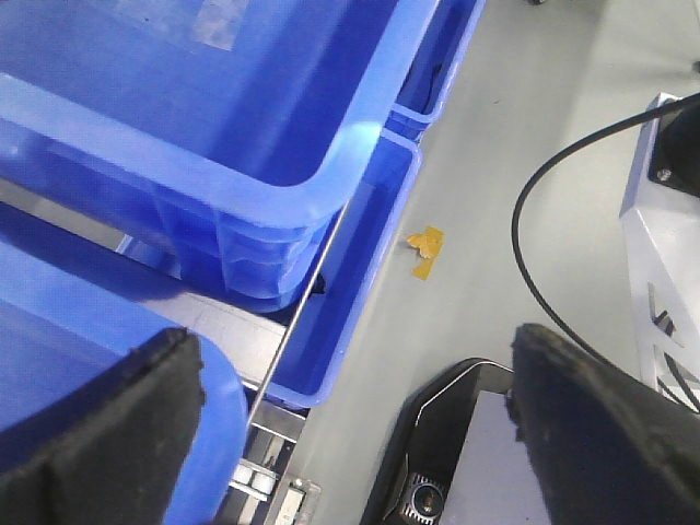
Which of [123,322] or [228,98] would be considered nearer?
[123,322]

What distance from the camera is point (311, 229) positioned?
8.69 inches

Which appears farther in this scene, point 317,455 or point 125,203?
point 317,455

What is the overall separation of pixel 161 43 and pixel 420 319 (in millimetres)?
923

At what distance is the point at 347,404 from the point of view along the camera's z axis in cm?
114.2

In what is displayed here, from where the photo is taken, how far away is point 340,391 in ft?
3.769

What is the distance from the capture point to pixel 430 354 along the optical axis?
1.192 meters

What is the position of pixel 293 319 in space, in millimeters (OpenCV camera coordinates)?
(-35, 49, 333)

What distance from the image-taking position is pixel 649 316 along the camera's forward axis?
1.582ft

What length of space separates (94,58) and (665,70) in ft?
5.201

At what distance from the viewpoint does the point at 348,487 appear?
108.2 cm

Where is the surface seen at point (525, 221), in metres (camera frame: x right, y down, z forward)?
(0.427, -0.047, 1.322)

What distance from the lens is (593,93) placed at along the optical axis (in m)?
1.470

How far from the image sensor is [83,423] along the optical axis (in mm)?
74

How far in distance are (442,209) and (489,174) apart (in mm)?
160

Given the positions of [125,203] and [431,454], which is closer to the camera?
[125,203]

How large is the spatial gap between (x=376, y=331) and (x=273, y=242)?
3.280ft
